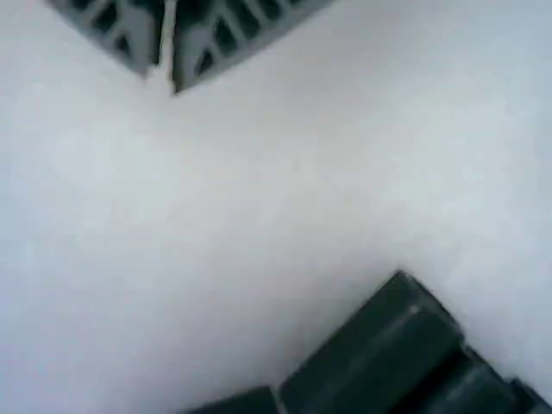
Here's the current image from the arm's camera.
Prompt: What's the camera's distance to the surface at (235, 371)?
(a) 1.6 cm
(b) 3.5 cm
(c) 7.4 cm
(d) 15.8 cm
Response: d

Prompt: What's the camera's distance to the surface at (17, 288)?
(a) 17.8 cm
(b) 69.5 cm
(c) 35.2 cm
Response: a

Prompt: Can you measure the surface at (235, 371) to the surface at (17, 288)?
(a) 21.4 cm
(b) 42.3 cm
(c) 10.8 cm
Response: c

